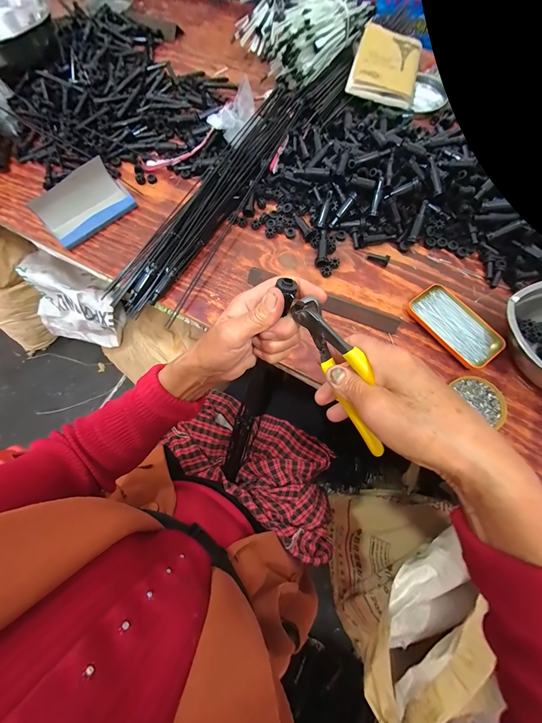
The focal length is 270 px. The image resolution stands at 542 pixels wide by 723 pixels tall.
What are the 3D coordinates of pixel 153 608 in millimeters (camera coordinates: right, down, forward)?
(-83, 175, 192)

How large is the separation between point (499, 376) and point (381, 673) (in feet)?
1.717

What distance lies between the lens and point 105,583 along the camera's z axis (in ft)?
0.604

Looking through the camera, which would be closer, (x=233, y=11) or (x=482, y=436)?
(x=482, y=436)

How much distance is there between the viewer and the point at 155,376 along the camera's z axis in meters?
0.290

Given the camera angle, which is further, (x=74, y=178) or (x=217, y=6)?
(x=217, y=6)

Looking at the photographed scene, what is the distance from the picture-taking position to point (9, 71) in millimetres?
619

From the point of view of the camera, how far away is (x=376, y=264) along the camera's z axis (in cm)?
48.8

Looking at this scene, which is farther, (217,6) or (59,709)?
(217,6)

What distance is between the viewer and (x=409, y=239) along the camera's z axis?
0.484m

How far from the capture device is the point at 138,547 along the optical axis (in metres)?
0.227

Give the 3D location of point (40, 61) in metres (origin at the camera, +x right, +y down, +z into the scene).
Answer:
(-0.540, -0.704, 0.633)

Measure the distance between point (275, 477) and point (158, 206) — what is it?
23.01 inches

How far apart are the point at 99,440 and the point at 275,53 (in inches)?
33.81

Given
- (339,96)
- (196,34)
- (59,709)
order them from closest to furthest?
1. (59,709)
2. (339,96)
3. (196,34)

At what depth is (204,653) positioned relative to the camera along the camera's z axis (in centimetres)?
16.6

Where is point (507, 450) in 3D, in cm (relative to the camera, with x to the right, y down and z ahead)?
(12.8, 4.8, 14.6)

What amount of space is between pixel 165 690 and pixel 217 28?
127.3 cm

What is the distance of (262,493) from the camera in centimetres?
49.4

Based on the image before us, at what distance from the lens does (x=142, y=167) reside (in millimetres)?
580

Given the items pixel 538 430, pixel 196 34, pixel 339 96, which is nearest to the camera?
pixel 538 430

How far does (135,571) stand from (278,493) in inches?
12.03

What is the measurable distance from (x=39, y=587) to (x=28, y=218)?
2.341 feet
